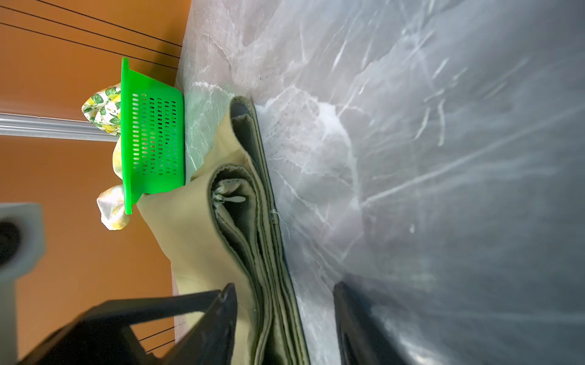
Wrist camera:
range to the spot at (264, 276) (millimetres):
129
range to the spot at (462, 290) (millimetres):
60
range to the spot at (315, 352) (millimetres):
112
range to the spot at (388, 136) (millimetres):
78
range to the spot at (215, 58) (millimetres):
248
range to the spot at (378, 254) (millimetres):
82
